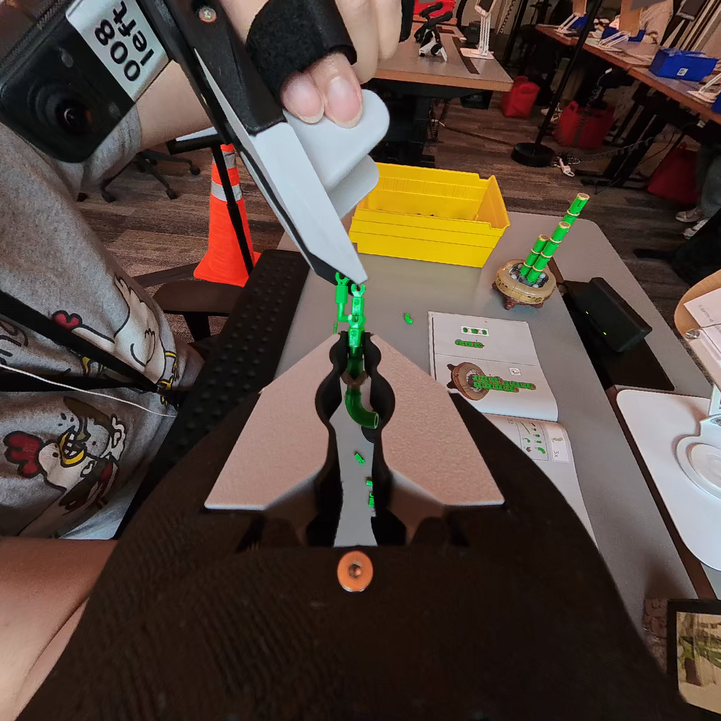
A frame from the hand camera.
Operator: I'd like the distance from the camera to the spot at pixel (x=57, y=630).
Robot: About 7.4 in from the camera.
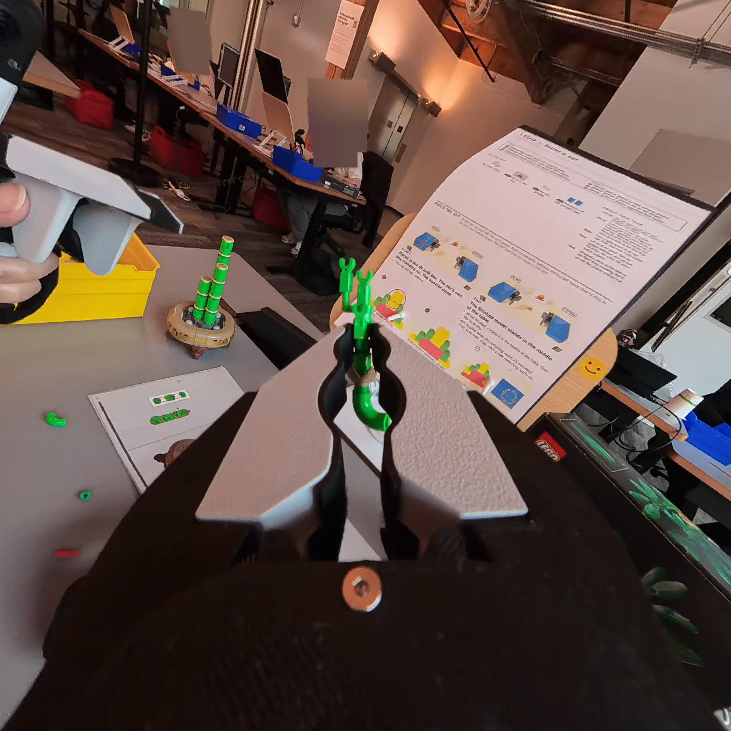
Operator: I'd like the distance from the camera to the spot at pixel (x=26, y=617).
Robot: About 10.3 in from the camera.
